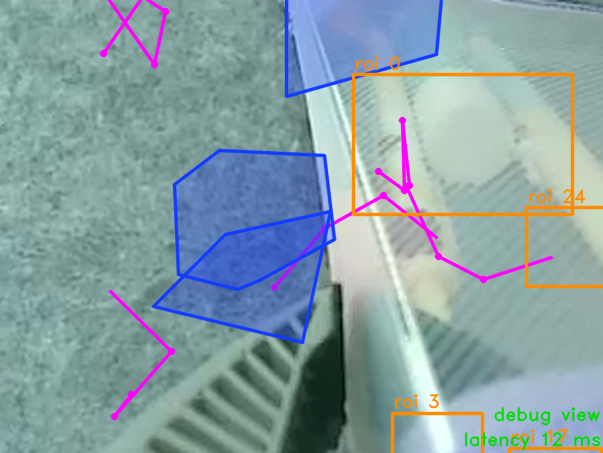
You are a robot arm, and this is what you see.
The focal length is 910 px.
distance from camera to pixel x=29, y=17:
9.7 inches
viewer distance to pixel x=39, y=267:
10.2 inches
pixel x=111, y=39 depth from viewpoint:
9.8 inches
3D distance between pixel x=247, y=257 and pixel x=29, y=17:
3.4 inches
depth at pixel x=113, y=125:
10.0 inches
